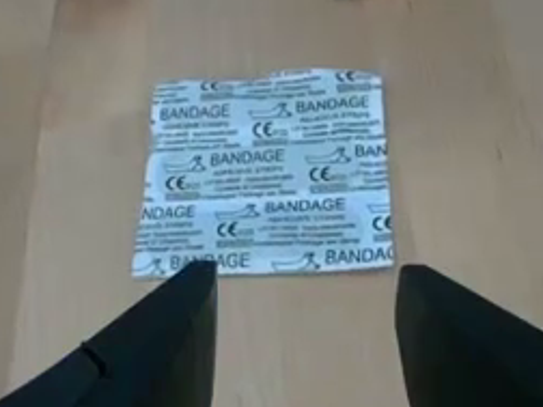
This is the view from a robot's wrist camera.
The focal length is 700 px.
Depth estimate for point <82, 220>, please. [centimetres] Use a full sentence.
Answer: By my estimate, point <82, 220> is 25.9cm from the camera.
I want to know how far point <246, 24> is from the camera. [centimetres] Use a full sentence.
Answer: Point <246, 24> sits 29.4cm from the camera.
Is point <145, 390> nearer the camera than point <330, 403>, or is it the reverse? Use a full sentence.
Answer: Comparing how far point <145, 390> and point <330, 403> are from the camera, the nearer is point <145, 390>.
